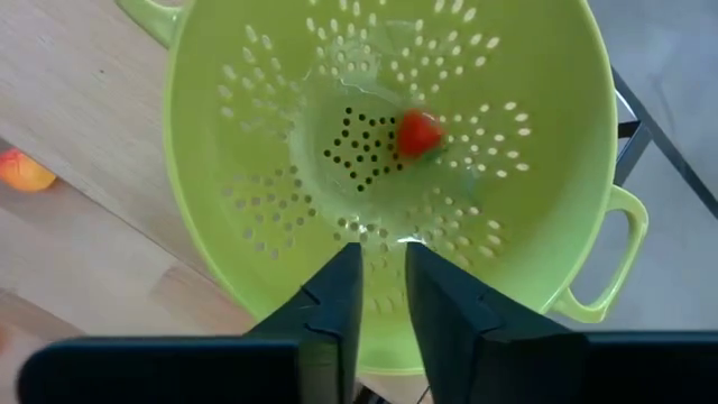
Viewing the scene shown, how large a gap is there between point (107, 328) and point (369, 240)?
0.241 m

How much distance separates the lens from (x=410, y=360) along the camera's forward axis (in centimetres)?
11.3

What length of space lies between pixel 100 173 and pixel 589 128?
194mm

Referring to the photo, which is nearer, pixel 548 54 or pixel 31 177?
pixel 548 54

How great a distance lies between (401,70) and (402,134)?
0.029m

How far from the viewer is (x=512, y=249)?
155mm

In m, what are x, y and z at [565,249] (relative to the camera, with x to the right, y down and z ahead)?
(0.078, 0.018, 0.136)

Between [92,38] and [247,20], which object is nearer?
[247,20]

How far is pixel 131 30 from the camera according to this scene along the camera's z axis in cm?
14.8

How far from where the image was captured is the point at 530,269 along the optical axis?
14.2 cm

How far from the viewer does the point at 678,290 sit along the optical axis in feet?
5.769

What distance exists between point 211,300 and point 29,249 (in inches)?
5.15

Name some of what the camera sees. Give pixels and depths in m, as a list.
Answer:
- lime-green colander (381, 146): 0.173 m

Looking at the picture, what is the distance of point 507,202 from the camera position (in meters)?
0.165

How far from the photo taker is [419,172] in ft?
0.587

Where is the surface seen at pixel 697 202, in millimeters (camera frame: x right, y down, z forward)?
(1665, 10, 1771)

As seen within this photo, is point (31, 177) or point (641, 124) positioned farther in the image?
point (31, 177)

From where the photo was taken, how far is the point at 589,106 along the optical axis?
138 millimetres
